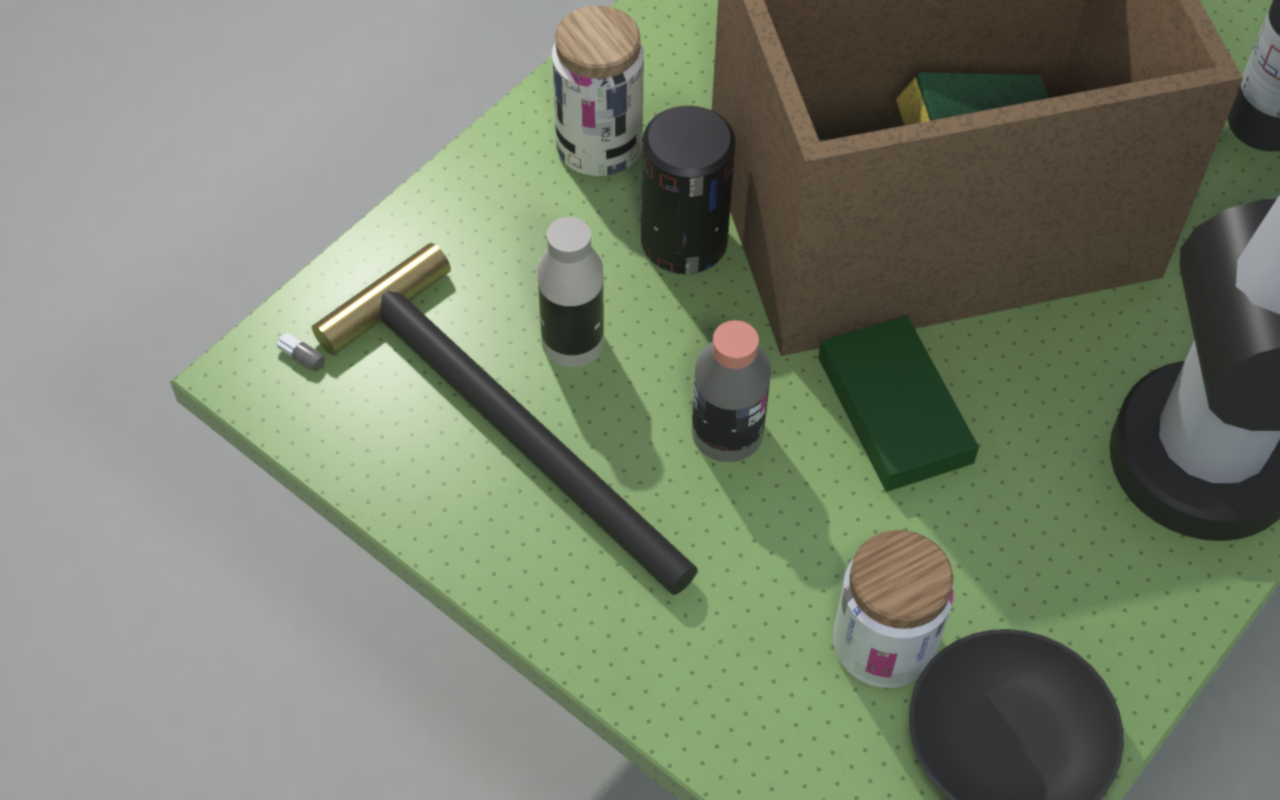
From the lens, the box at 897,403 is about 1.35m away.
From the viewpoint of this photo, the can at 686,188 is 1.35m away.
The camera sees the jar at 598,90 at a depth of 1.40m.
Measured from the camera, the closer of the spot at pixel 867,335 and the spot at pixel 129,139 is the spot at pixel 867,335.
